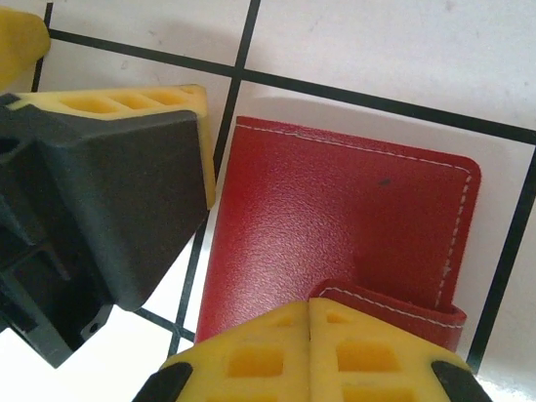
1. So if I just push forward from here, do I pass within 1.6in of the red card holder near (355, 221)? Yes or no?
Yes.
